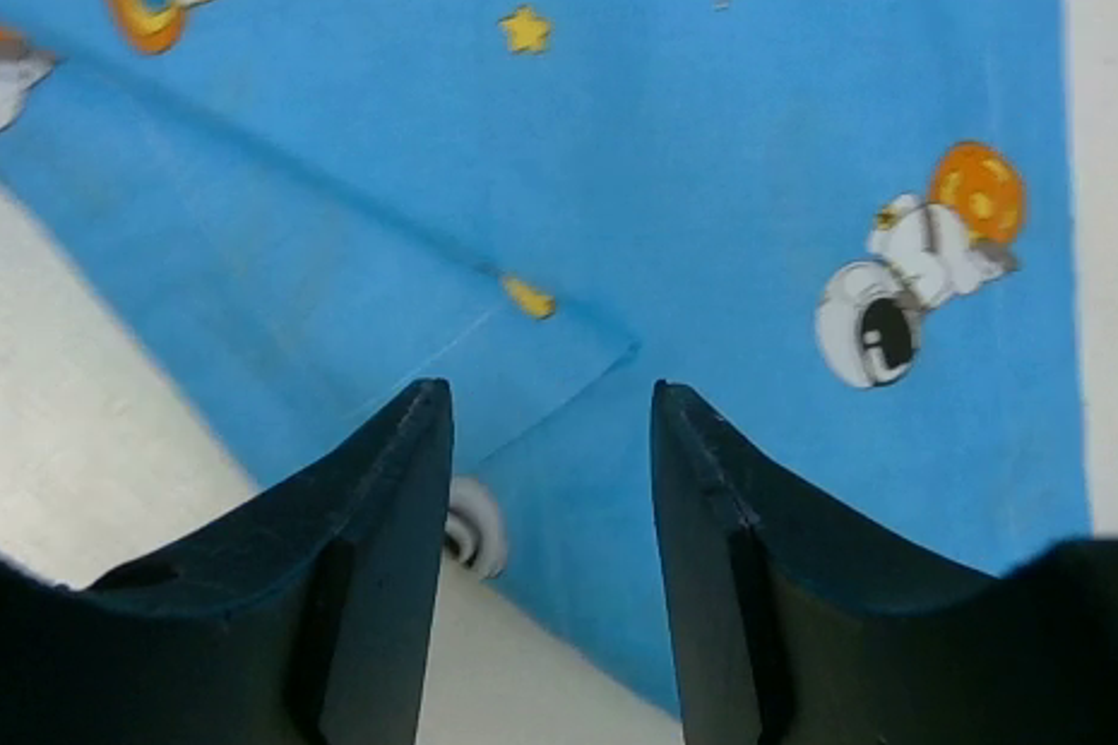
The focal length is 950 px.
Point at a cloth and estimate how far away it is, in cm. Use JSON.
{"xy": [551, 54], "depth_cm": 24.5}
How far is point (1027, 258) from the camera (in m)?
0.285
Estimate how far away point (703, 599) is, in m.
0.091
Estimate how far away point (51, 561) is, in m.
0.215
